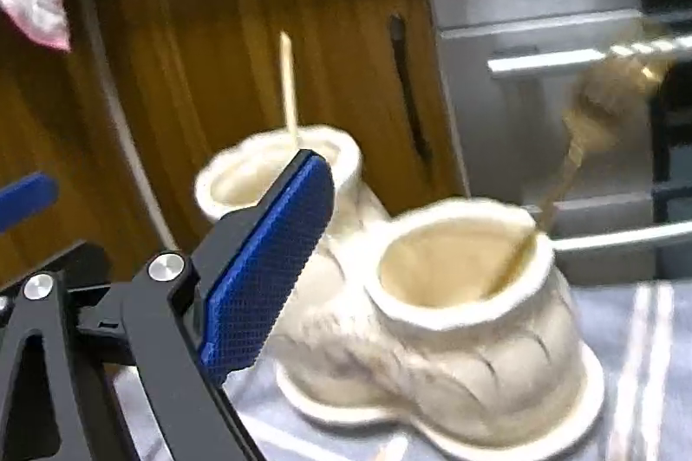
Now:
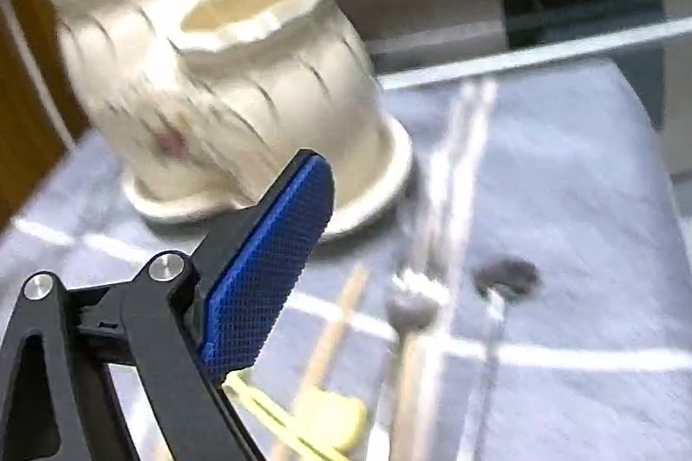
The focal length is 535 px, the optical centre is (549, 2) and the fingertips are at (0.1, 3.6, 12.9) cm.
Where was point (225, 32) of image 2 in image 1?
[450, 312]
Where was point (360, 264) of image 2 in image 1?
out of view
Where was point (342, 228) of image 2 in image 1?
[535, 458]
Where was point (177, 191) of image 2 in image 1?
[344, 397]
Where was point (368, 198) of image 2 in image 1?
[563, 429]
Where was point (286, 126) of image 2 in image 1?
[505, 389]
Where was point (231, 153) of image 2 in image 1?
[433, 401]
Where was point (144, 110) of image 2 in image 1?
[328, 345]
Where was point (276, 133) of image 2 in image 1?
[493, 395]
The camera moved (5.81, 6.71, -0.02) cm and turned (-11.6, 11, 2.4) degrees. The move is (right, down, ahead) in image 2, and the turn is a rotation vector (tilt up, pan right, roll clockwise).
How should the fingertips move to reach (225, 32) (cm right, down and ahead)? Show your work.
In image 1: (450, 312)
Lens distortion: too large to triangulate
Depth ≈ 17.6 cm
Right of the camera ≈ -12.3 cm
Down from the camera ≈ 1.1 cm
From the fingertips = (right, down, depth) - fingertips = (-12.3, 1.1, 17.6) - (0.1, 3.6, 12.9) = (-12.4, -2.5, 4.7) cm
Would the fingertips close on that exact spot? no
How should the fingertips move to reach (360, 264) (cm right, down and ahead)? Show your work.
In image 1: out of view, so can't triangulate
Depth ≈ 21.4 cm
Right of the camera ≈ -8.7 cm
Down from the camera ≈ 12.1 cm
From the fingertips = (right, down, depth) - fingertips = (-8.7, 12.1, 21.4) - (0.1, 3.6, 12.9) = (-8.8, 8.5, 8.5) cm
Would the fingertips close on that exact spot? no
